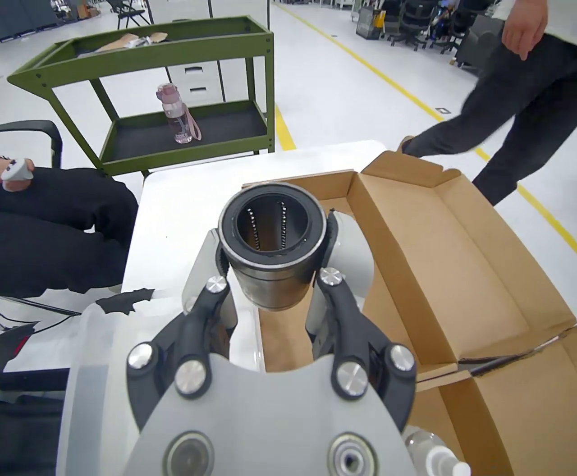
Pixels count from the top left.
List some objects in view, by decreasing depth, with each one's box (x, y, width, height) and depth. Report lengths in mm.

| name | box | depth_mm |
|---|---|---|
| brown cardboard box | [77, 5, 13, 14] | 3474 |
| black office chair | [106, 0, 45, 30] | 3009 |
| black office chair | [380, 0, 23, 38] | 2955 |
| black office chair | [387, 0, 51, 51] | 2732 |
| black office chair | [430, 0, 63, 55] | 2455 |
| green utility cart | [8, 17, 267, 158] | 865 |
| pink water bottle | [156, 83, 45, 61] | 856 |
| brown cardboard box | [260, 151, 315, 230] | 283 |
| clear plastic bin | [56, 275, 208, 201] | 235 |

